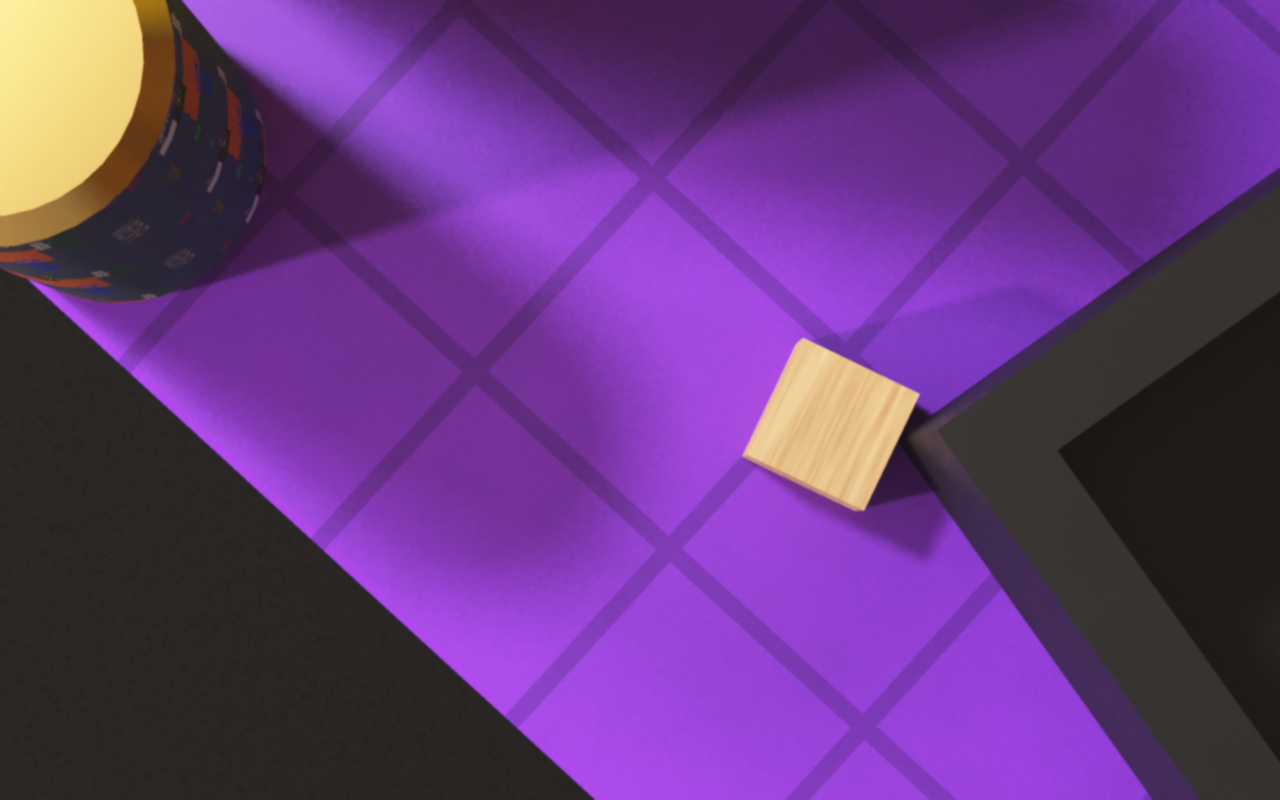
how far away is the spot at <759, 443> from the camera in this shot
58.4 centimeters.
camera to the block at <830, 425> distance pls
58.5 centimeters.
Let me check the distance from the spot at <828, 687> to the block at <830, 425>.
5.2 centimeters.
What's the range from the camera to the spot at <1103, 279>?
60.8 centimeters.
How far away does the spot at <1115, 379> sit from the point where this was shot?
53.3 centimeters.
